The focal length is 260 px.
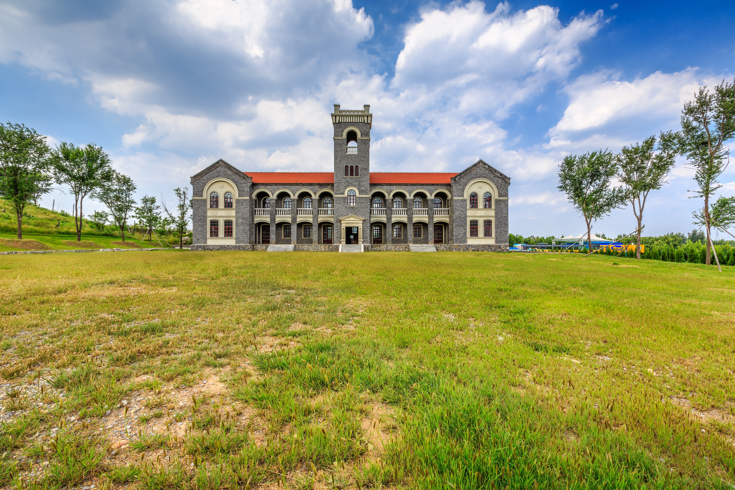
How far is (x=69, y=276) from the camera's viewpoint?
8.79 m

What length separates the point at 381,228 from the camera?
35.4m

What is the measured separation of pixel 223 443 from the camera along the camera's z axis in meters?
1.85

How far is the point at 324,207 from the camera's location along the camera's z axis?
34719 mm

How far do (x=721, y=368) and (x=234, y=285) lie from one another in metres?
9.67

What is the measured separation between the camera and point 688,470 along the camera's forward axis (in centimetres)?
170

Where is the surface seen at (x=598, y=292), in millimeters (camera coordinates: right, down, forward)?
(6793, 1387, 7570)

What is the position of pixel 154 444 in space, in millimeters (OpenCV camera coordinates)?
(-1592, 1494, 1925)

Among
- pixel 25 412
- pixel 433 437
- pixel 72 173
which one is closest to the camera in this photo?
pixel 433 437

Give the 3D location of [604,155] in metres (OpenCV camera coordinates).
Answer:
(27.10, -10.30, 29.42)

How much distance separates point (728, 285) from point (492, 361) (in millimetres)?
12612

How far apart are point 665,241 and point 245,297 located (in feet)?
128

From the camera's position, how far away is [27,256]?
17.0m

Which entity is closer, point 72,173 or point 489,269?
point 489,269

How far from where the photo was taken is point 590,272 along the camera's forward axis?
493 inches

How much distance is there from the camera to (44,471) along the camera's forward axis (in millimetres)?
1664

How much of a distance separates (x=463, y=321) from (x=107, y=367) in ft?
17.1

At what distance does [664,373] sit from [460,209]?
30734 millimetres

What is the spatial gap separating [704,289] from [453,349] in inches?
424

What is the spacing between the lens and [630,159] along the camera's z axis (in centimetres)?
2572

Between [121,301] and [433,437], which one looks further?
[121,301]

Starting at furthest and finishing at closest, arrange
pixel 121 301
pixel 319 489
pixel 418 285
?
pixel 418 285
pixel 121 301
pixel 319 489

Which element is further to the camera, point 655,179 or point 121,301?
point 655,179
